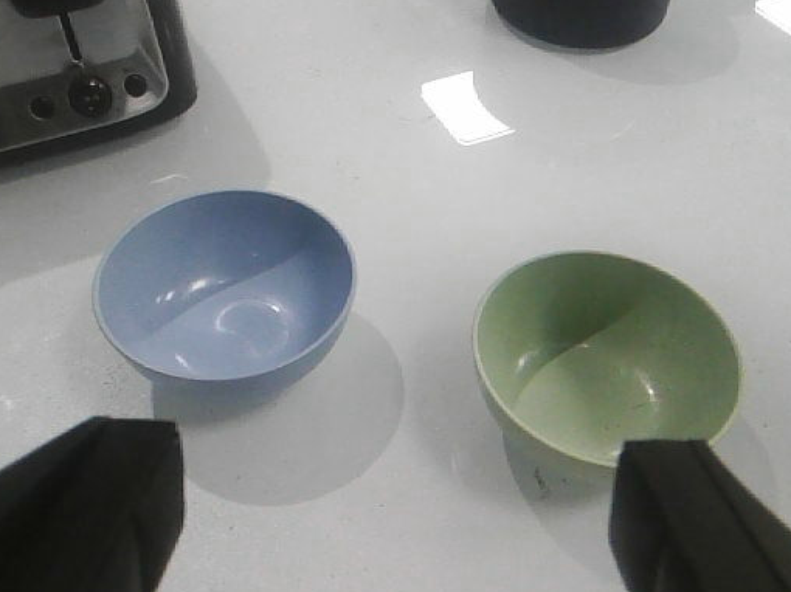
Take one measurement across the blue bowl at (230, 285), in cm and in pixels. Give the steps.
Actual size: about 13.3 cm
Edges: (95, 278), (352, 294)
Apparent size = sqrt((352 - 95)^2 + (294 - 278)^2) = 257 px
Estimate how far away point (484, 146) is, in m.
0.571
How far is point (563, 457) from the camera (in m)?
0.344
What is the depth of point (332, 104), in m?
0.598
